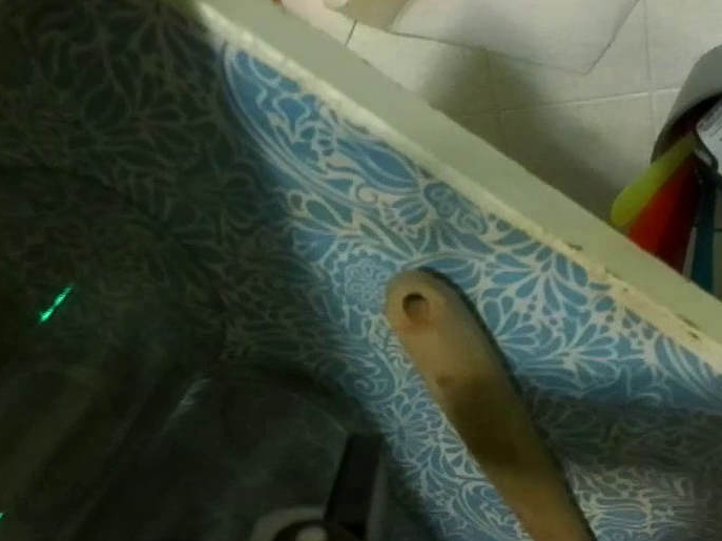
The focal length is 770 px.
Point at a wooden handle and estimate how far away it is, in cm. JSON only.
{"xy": [440, 332], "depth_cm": 21.7}
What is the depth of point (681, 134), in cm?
45.6
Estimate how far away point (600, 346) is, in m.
0.225
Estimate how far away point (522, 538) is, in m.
0.307
